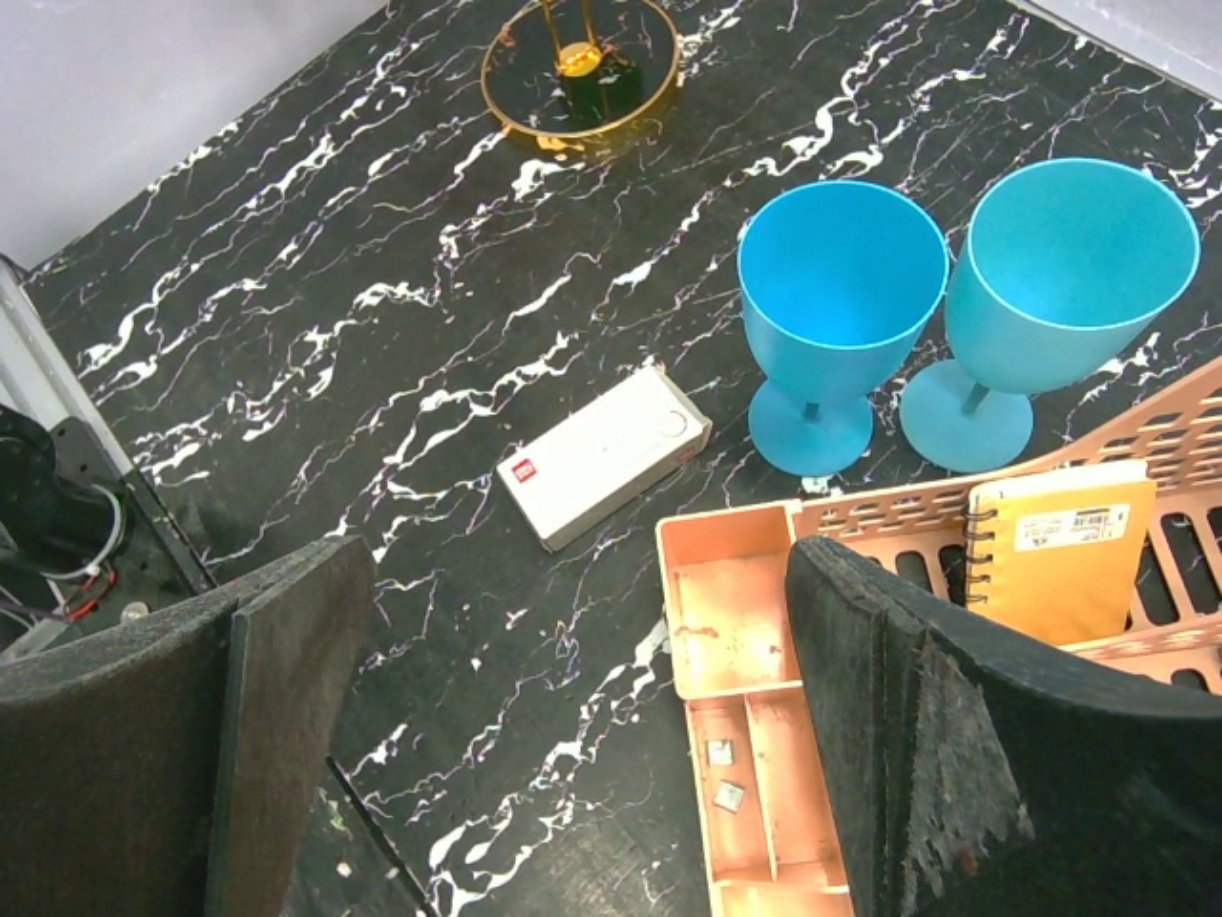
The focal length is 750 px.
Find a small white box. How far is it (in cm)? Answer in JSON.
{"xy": [625, 440], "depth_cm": 43.6}
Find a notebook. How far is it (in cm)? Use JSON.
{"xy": [1054, 535], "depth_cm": 34.7}
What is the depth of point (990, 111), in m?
0.52
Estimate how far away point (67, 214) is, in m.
0.65
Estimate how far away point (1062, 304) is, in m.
0.36
